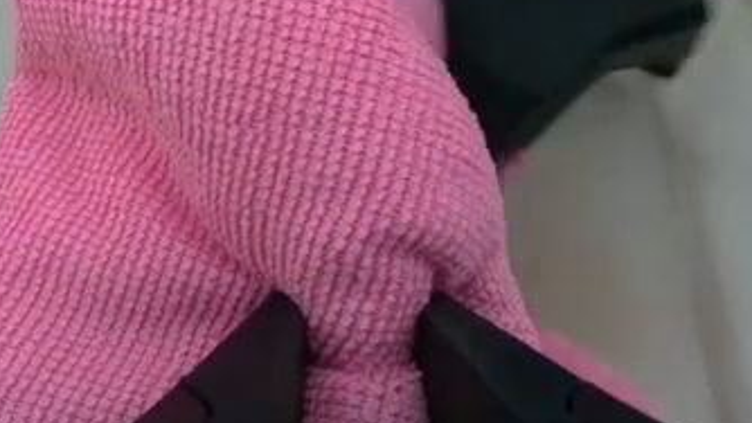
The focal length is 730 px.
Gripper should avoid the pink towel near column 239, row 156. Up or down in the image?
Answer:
down
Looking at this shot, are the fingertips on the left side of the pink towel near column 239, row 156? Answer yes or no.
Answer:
no
